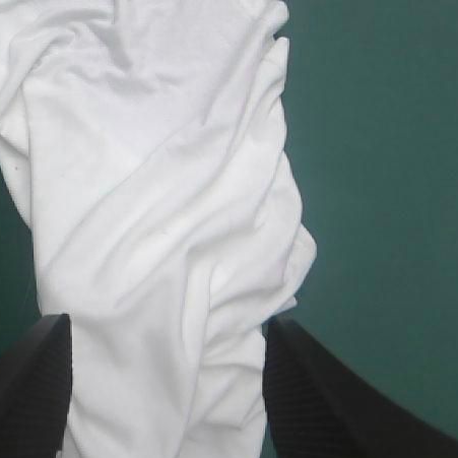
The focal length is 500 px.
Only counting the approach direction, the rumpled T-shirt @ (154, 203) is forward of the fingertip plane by 22.9 cm.
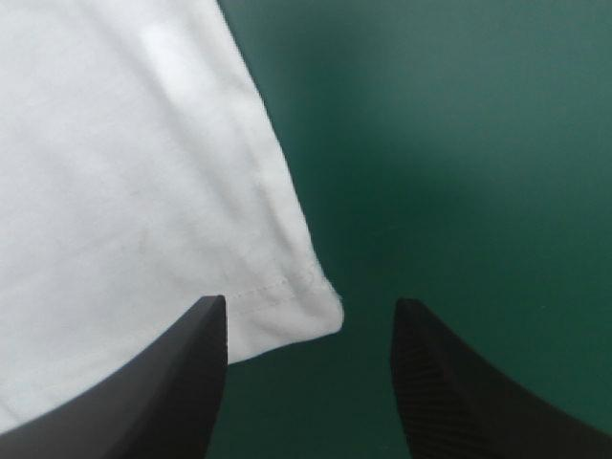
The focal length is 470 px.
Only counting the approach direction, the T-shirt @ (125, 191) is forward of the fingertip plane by 3.5 cm.
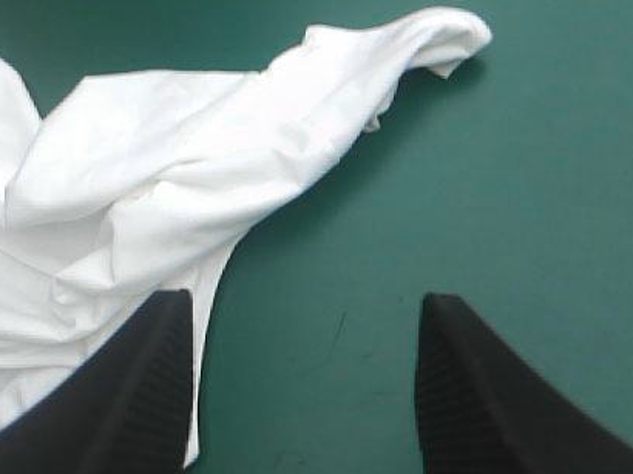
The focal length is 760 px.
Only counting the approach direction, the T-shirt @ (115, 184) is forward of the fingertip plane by 30.8 cm.
